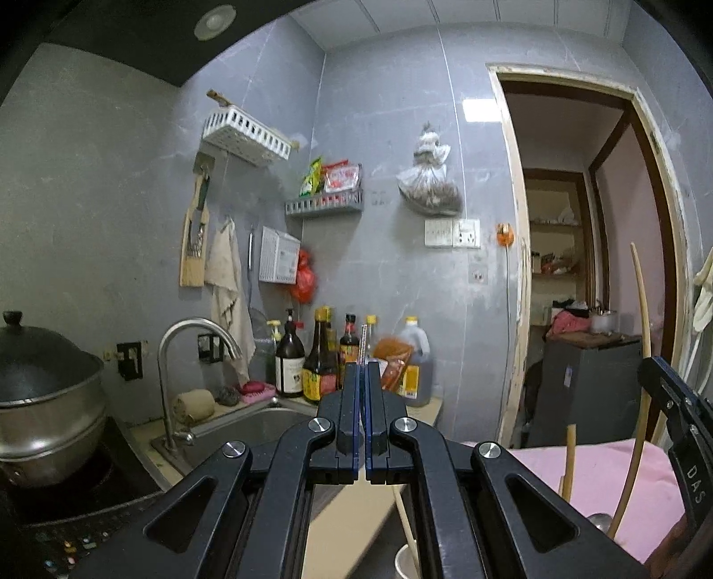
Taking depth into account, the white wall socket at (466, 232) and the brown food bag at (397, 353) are 40.9 cm apart.
